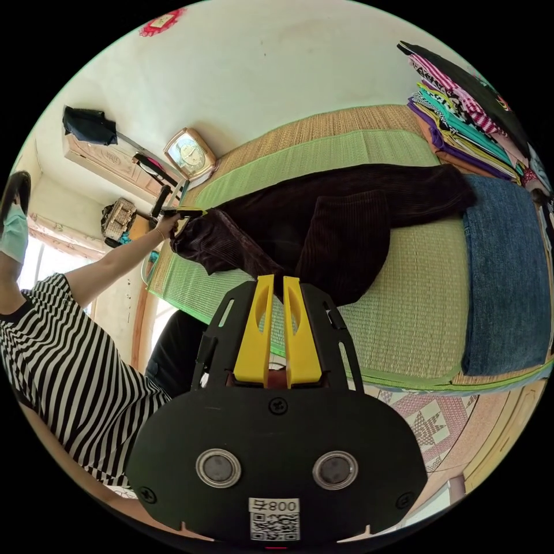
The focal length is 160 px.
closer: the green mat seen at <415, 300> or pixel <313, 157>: green mat seen at <415, 300>
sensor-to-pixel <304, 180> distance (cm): 39.5
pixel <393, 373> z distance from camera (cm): 19.7
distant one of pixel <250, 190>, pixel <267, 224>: pixel <250, 190>
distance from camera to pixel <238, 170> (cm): 62.7
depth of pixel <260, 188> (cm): 49.3
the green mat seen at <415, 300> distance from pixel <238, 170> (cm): 80.1
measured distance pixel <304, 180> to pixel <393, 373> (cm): 48.6
